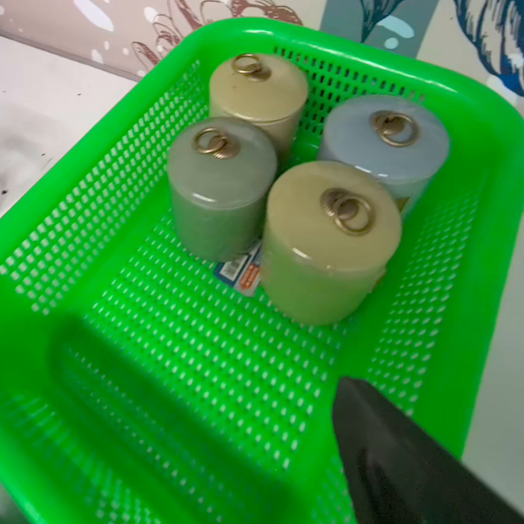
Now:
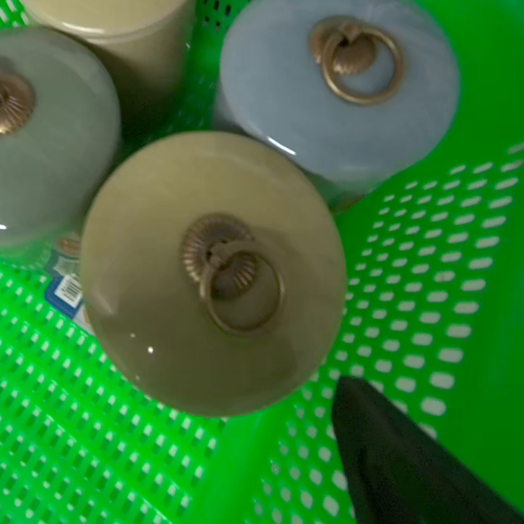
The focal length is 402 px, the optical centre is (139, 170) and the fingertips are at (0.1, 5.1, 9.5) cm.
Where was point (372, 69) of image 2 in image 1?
[402, 132]
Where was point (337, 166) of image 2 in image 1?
[391, 176]
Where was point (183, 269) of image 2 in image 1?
[322, 208]
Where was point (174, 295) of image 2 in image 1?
[319, 218]
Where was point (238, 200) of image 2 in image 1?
[345, 182]
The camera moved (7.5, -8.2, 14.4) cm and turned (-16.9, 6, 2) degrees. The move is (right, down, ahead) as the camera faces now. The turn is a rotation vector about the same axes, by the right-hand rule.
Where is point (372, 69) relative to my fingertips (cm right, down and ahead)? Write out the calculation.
Match in image 1: (402, 132)
Lens distortion: small
Corrected for the turn = (402, 132) rotated by (16.9, -6, -2) degrees = (359, 3)
Shift in y = 3 - 69 = -66 px
Pixels from centre = 3 - 170 = -167 px
Depth = (focal length * move down - pixels from centre * move ahead) / shift = (402 * (-8.2) - (-167) * 14.4) / (-66) = (-3296.4 - (-2404.8)) / (-66) = -891.6 / (-66) = 13.5 cm
Right of the camera ≈ 7.8 cm
Down from the camera ≈ -3.2 cm
Offset = (right, down, depth) - fingertips = (7.8, -3.2, 13.5) - (0.1, 5.1, 9.5) = (7.7, -8.3, 4.0) cm
Would the fingertips close on that exact spot? no
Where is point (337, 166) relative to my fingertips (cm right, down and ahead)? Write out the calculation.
Match in image 1: (391, 176)
Lens distortion: small
Corrected for the turn = (391, 176) rotated by (16.9, -6, -2) degrees = (343, 49)
Shift in y = 49 - 166 = -117 px
Pixels from centre = 49 - 170 = -121 px
Depth = (focal length * move down - pixels from centre * move ahead) / shift = (402 * (-8.2) - (-121) * 14.4) / (-117) = (-3296.4 - (-1742.4)) / (-117) = -1554 / (-117) = 13.3 cm
Right of the camera = (x - centre x) * depth / focal length = (337 - 139) * 13.3 / 402 = 6.6 cm
Down from the camera = (y - centre y) * depth / focal length = (166 - 170) * 13.3 / 402 = -0.1 cm
Offset = (right, down, depth) - fingertips = (6.6, -0.1, 13.3) - (0.1, 5.1, 9.5) = (6.5, -5.2, 3.8) cm
Would the fingertips close on that exact spot? no
